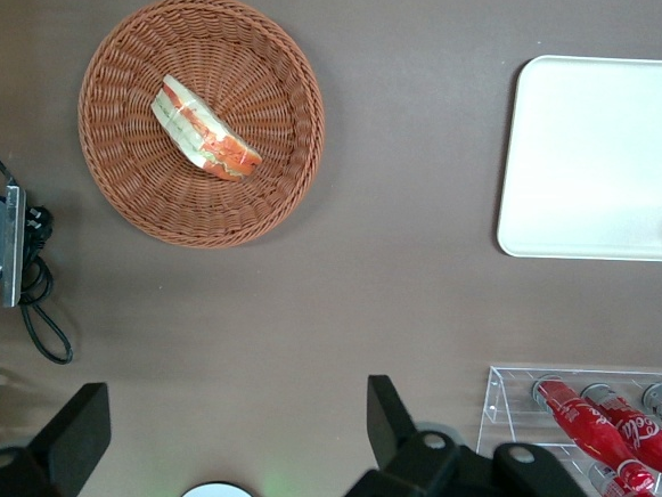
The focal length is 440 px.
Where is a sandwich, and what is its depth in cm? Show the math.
Location: (204, 132)
Endpoints: (157, 94), (244, 176)
Span in pixels = sqrt((244 - 157)**2 + (176 - 94)**2) = 120 px
Actual span ~ 14.3 cm
Depth = focal length * actual span / span in pixels = 440 * 14.3 / 120 = 52.4 cm
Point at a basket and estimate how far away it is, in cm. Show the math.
Location: (279, 177)
Endpoints: (78, 121), (324, 121)
Span in pixels = 324 - 78 = 246 px
Actual span ~ 29.4 cm
Depth = focal length * actual span / span in pixels = 440 * 29.4 / 246 = 52.6 cm
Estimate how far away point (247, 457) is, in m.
0.68
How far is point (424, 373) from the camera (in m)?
0.66
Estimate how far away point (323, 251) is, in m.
0.62
